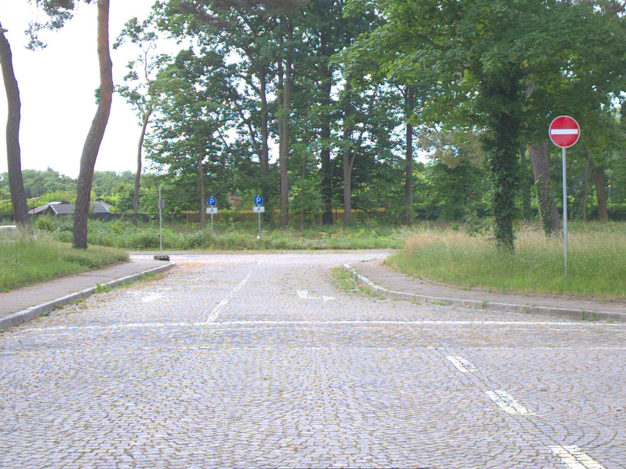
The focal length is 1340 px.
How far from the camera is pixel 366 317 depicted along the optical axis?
2073cm

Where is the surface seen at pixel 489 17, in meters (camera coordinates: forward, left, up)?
(26.74, -3.53, 4.31)

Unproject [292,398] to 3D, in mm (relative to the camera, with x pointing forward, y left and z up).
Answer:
(11176, 172, -1355)

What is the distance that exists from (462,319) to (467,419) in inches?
415

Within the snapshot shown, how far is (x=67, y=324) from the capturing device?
20.2 m

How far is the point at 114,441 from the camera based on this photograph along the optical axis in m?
9.01

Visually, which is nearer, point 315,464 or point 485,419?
point 315,464

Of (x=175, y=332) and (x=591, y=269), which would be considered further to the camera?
(x=591, y=269)

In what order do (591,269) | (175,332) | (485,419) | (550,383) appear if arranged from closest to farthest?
1. (485,419)
2. (550,383)
3. (175,332)
4. (591,269)

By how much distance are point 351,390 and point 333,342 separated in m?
4.81

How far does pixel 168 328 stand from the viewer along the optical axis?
61.0 ft

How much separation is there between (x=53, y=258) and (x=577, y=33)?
1547 centimetres

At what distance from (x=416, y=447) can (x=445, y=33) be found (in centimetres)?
2254

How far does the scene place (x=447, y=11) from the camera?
2972 centimetres

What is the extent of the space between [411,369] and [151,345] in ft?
12.7

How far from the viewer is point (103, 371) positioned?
13006 millimetres

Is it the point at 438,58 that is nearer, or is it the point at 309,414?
the point at 309,414

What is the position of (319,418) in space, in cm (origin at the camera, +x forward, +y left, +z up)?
(990, -5, -135)

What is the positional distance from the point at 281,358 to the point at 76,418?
15.5 ft

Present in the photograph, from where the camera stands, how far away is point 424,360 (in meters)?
14.2

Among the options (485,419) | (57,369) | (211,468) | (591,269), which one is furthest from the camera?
(591,269)

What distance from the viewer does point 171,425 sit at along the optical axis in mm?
9625

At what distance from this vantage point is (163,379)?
1248 centimetres
